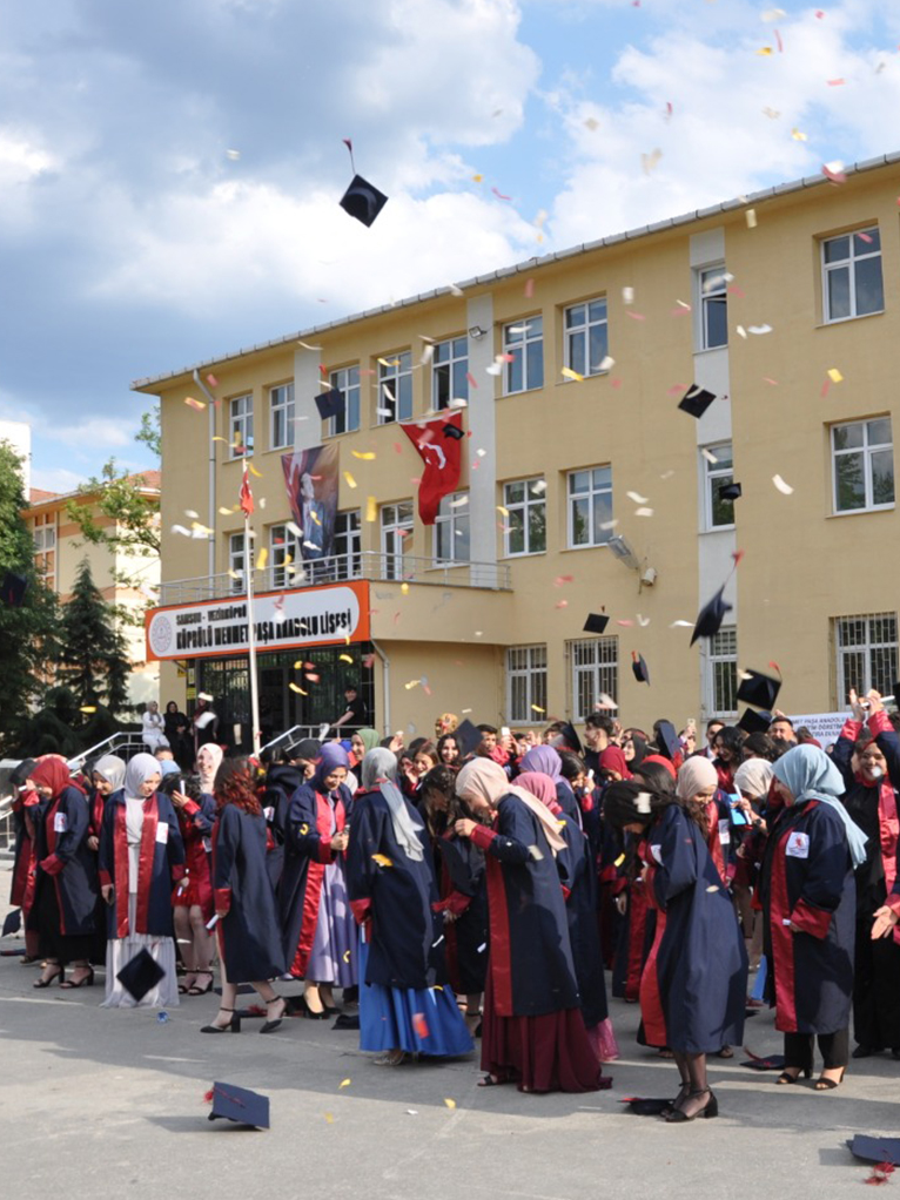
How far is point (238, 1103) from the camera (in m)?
7.146
